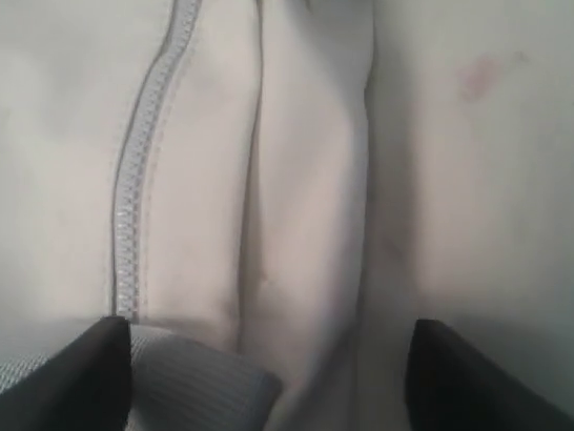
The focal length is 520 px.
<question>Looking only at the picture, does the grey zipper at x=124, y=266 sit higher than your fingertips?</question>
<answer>yep</answer>
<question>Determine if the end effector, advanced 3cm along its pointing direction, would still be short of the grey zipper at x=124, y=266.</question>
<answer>nope</answer>
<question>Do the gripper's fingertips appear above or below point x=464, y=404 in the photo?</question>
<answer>above</answer>
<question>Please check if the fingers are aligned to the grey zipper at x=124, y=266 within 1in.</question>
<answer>nope</answer>
